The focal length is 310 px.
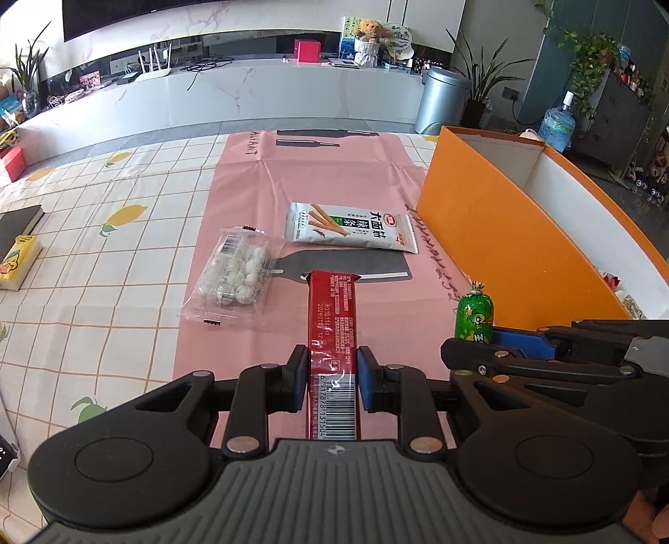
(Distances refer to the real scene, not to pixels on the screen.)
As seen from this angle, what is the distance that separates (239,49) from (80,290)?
1762 millimetres

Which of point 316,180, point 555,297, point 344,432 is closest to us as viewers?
point 344,432

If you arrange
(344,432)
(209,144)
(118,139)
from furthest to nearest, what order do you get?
(118,139), (209,144), (344,432)

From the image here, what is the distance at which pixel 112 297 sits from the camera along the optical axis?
238 millimetres

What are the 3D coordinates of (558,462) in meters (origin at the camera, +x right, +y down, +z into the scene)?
(0.046, 0.038, 0.044)

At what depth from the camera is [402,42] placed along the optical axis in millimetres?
1396

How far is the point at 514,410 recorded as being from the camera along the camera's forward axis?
66mm

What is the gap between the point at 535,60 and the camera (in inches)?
60.55

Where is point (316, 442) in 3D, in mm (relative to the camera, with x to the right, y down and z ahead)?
(-4, 35, 61)

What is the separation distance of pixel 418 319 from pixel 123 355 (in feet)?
0.829

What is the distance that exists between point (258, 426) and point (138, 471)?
0.032 meters

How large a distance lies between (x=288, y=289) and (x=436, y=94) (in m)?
1.583

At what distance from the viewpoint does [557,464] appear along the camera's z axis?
0.044m

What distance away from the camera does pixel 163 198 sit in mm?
336

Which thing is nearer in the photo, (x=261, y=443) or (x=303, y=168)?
(x=261, y=443)

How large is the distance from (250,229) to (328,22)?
1.717 metres

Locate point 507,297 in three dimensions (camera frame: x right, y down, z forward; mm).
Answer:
(155, 15, 251)

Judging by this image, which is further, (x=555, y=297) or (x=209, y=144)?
(x=209, y=144)

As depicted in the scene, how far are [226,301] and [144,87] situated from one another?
5.272 ft

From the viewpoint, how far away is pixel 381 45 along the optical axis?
4.599 feet

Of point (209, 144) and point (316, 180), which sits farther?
point (209, 144)

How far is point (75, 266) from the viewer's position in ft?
0.833

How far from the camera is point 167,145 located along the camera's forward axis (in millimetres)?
432
